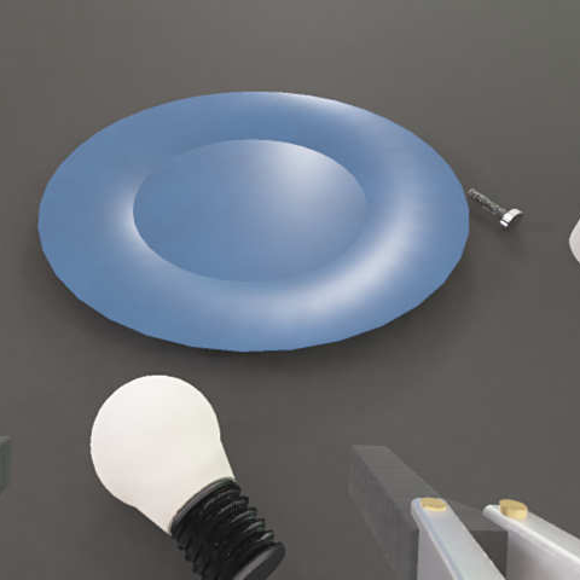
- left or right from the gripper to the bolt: right
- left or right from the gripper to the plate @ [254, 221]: right
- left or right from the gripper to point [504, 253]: right
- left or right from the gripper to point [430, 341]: right
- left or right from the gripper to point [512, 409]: right
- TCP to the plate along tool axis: 0.153 meters
